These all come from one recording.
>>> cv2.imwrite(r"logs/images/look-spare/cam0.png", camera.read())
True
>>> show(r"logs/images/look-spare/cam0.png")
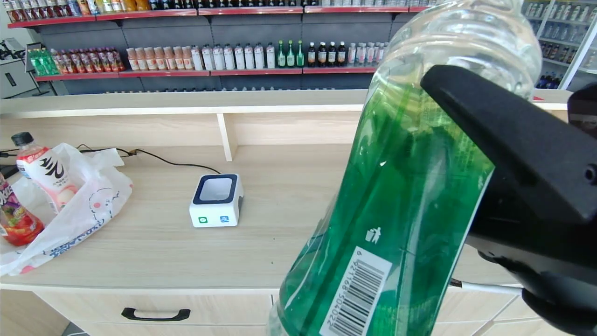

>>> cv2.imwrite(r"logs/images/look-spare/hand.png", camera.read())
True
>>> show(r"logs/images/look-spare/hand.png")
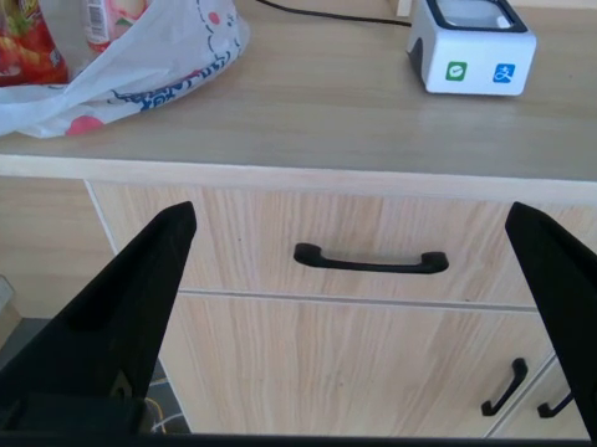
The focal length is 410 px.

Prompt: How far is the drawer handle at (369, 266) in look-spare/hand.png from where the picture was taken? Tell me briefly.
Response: Looks like 334 millimeters.

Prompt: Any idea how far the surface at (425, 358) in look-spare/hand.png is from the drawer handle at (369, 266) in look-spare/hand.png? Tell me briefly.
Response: About 184 millimeters, straight-line.

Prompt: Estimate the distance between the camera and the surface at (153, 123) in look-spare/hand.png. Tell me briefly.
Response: It's 343 millimeters away.

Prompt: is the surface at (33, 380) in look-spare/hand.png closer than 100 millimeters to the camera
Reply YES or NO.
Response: YES.

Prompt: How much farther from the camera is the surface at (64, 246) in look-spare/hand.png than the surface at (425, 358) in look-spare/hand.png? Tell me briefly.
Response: It's 603 millimeters farther away.

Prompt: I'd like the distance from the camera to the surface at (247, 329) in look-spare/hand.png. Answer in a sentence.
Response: The camera is 435 millimeters from the surface at (247, 329) in look-spare/hand.png.

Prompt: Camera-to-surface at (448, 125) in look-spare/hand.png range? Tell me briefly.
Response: Looks like 343 millimeters.

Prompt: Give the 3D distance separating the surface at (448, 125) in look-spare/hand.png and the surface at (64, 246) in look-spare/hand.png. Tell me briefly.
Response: 1008 millimeters or so.

